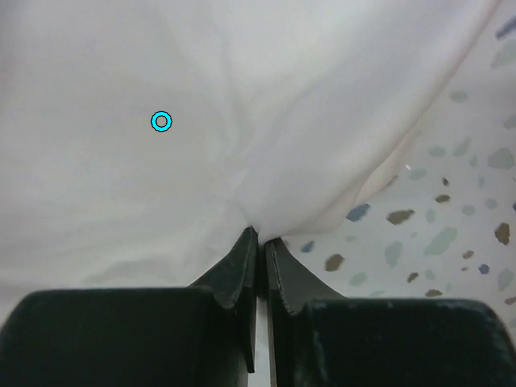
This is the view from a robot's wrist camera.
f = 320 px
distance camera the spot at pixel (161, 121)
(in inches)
7.5 in

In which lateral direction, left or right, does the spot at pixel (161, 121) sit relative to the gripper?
Left

